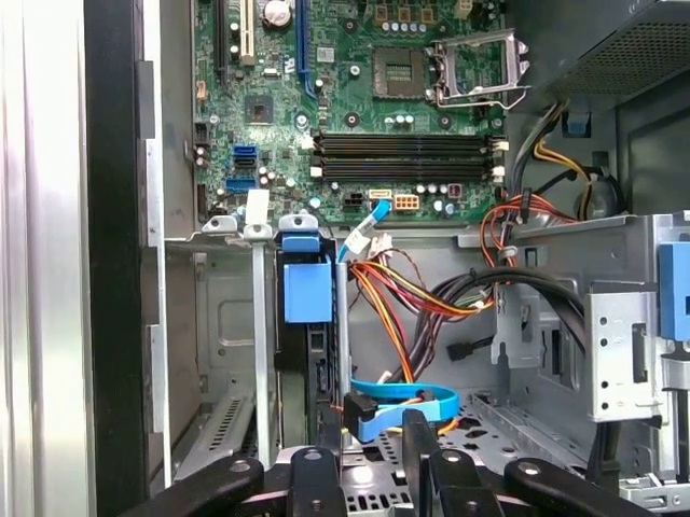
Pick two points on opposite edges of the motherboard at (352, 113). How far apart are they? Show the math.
Actual size ≈ 24.1 cm
Edges: (195, 113), (502, 113)
Apparent size = 502 - 195 = 307 px
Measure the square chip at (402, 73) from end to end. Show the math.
Actual size ≈ 4.0 cm
Edges: (373, 73), (424, 73)
Apparent size = 424 - 373 = 51 px
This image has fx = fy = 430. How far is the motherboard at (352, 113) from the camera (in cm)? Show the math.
Depth = focal length * actual size / apparent size = 430 * 24.1 / 307 = 33.8 cm
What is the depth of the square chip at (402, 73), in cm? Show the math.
Depth = focal length * actual size / apparent size = 430 * 4.0 / 51 = 33.7 cm
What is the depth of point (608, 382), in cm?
19.8
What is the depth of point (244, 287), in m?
0.34
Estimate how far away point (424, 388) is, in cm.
22.6
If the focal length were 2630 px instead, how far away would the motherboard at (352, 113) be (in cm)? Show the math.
Depth = focal length * actual size / apparent size = 2630 * 24.1 / 307 = 206.5 cm
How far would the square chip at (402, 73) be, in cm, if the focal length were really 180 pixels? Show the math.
Depth = focal length * actual size / apparent size = 180 * 4.0 / 51 = 14.1 cm
